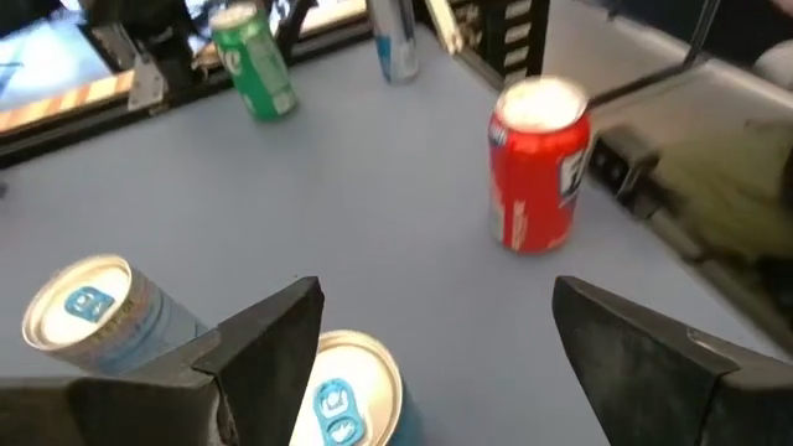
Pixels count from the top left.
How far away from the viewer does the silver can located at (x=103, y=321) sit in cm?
18.9
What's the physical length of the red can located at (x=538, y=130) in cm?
12.9
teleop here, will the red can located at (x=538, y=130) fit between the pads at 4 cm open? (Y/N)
N
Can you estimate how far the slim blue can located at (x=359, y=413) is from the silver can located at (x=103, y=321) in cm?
13.7
